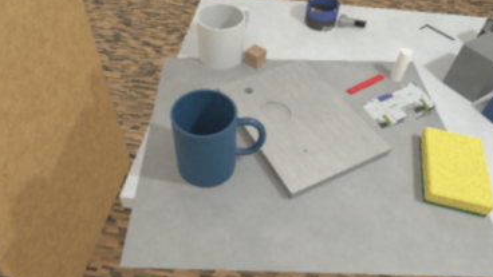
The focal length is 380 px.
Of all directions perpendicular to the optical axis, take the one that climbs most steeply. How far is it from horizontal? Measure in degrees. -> about 40 deg
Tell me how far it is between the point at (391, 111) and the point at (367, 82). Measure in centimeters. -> about 7.1 cm
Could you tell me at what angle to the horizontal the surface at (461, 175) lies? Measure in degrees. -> about 0 deg
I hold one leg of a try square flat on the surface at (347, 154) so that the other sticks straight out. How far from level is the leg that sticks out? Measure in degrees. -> about 90 deg
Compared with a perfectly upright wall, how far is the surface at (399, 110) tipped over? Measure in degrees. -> about 76 deg
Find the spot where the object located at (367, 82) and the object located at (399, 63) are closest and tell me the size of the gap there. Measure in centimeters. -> about 0.9 cm
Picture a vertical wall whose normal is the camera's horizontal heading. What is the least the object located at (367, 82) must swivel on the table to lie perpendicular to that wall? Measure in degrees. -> about 53 deg
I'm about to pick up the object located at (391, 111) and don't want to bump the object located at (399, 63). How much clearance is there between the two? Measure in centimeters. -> about 2.6 cm
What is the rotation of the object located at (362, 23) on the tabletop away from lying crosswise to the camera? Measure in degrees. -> about 15 deg
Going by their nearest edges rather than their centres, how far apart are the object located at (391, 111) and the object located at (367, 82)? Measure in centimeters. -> about 2.3 cm
